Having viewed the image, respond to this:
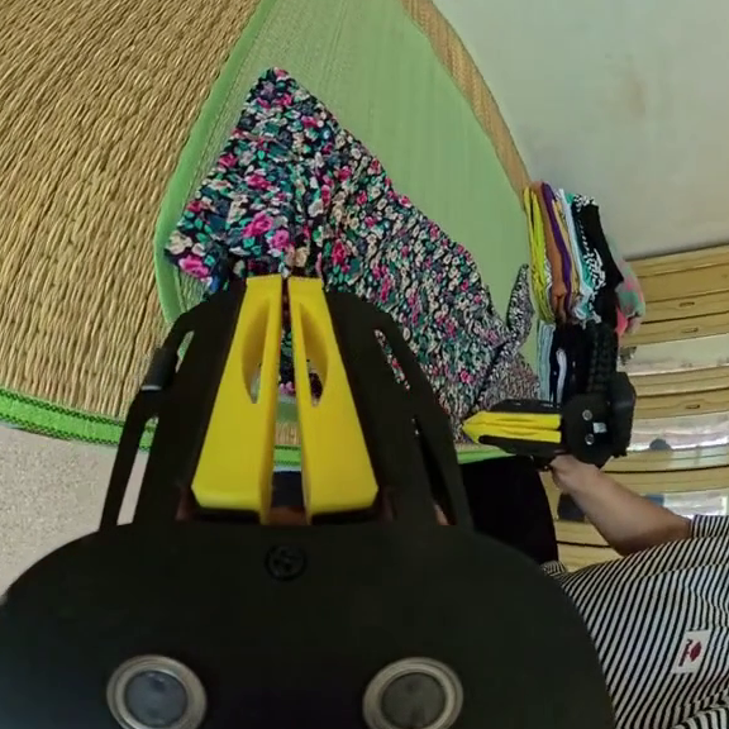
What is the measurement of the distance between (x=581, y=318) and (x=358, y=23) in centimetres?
122.3

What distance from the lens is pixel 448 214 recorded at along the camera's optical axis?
0.573 m

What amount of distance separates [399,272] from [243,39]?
30.3 cm

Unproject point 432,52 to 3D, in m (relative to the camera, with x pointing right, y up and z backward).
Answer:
(0.194, 0.676, -0.594)

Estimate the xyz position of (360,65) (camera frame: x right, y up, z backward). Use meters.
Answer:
(0.014, 0.399, -0.371)

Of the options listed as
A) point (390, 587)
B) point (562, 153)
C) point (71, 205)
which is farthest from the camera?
point (562, 153)

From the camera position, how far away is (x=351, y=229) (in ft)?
1.092

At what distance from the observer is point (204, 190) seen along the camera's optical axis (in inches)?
7.83

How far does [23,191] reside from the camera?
114 mm

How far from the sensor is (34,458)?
529 mm

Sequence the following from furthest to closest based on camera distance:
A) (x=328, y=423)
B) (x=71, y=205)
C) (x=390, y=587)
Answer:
(x=71, y=205) → (x=328, y=423) → (x=390, y=587)

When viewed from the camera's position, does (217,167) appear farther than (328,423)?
Yes

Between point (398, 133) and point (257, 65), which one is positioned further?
point (398, 133)

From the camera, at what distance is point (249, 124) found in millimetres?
223

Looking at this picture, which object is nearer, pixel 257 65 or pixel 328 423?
pixel 328 423

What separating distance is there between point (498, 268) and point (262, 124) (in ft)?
2.340

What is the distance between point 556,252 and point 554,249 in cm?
1.1

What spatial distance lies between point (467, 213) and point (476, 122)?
1.245ft

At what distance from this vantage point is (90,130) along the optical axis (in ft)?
0.454

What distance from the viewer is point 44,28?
89mm

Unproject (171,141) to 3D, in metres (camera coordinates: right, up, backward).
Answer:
(-0.130, 0.152, -0.186)

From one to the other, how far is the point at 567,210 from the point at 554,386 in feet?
2.097

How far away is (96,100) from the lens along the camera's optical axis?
0.448 feet
